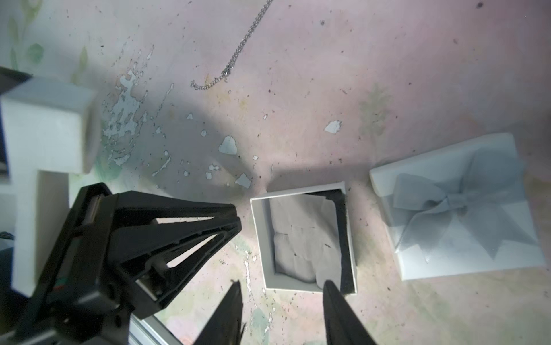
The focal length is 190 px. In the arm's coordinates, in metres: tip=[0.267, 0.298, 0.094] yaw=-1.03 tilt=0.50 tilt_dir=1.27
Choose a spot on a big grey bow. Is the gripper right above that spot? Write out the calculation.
Big grey bow: pixel (492, 177)
Where the gripper would land: (307, 238)
Error right in the image ≈ 0.107 m
Error up in the image ≈ 0.050 m
Image right, in the arm's axes = (cos(yaw), sin(yaw)) = (cos(-1.03), sin(-1.03)) = (0.515, -0.857)
Image up, in the arm's axes = (-sin(yaw), cos(yaw)) = (0.857, 0.515)
Move = error right × image right + error up × image up = 0.107 × (0.515, -0.857) + 0.050 × (0.857, 0.515) = (0.098, -0.066) m
Target = tip + move = (0.267, 0.298) + (0.098, -0.066) = (0.365, 0.232) m
Length of the move = √(0.098² + (-0.066)²) = 0.118 m
Lined up (within 0.02 m)? 0.118 ≥ 0.02, so no
